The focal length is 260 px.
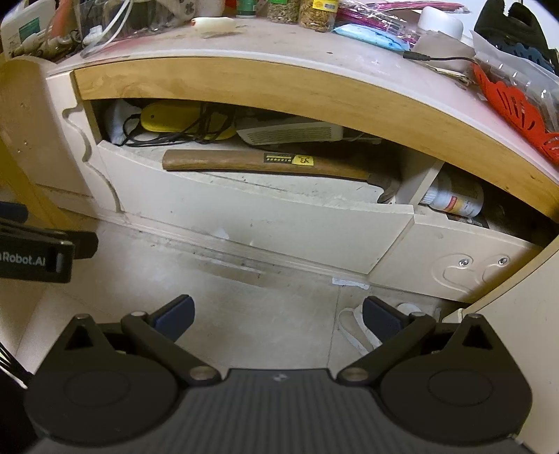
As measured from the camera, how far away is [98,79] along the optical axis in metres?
0.221

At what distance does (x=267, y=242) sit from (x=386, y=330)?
1.038ft

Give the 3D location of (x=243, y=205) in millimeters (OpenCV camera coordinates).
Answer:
(-47, -42, 355)

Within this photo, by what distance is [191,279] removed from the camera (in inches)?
18.31

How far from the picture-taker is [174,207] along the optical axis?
1.295 feet

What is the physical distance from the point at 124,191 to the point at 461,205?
0.543 m

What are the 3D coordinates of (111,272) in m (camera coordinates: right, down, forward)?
(-0.338, 0.075, 0.451)

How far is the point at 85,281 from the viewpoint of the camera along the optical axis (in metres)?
0.430

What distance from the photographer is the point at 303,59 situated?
0.188 m

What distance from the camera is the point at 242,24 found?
0.977 ft

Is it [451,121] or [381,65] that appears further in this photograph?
[381,65]

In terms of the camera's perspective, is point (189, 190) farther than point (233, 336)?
No

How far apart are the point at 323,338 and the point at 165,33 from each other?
0.546 meters

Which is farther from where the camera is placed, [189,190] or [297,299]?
[297,299]

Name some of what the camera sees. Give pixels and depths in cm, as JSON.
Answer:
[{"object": "white vented box", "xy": [290, 134], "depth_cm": 34.6}, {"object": "wooden-handled hammer", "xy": [266, 164], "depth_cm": 33.3}, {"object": "white bottle", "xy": [454, 199], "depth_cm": 31.1}, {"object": "open cream drawer", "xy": [262, 224], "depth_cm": 37.8}]

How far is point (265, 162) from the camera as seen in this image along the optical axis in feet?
1.088

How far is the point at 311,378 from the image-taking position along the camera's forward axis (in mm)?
54

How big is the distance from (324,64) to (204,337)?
42.3 cm
